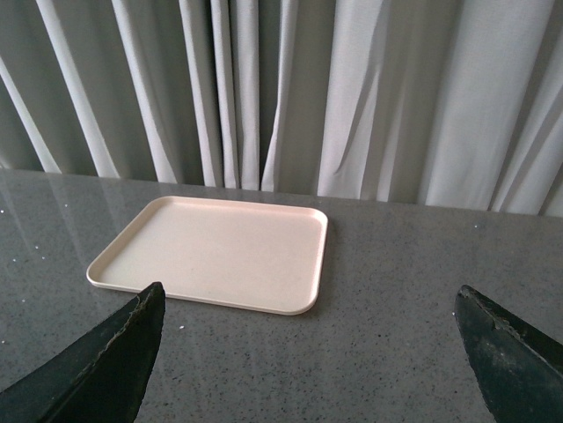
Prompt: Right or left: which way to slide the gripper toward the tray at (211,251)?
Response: Left

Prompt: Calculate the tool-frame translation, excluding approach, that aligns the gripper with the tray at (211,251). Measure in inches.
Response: 4.4 in left, then 9.0 in down

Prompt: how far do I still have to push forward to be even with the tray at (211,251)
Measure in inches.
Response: 13.3 in

